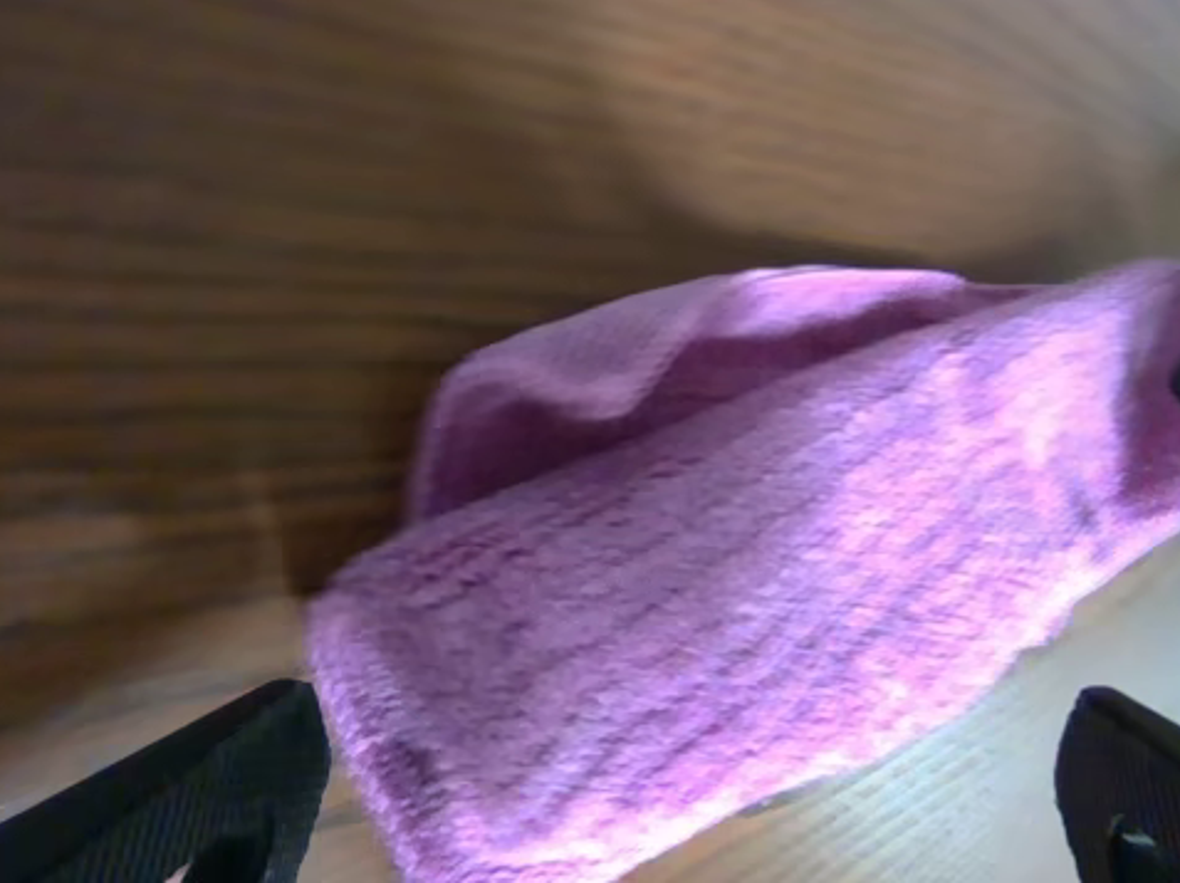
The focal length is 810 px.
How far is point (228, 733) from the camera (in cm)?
7.8
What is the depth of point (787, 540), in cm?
13.8
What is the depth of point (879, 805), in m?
0.215
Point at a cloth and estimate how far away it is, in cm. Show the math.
Position in the image: (790, 483)
Edge pixels: (675, 287), (887, 753)
Size in pixels = √((887 - 675)² + (753 - 287)²) = 512 px
Real size ≈ 9.5 cm
Distance from the camera = focal length × real size / size in pixels = 810 × 9.5 / 512 = 15.0 cm
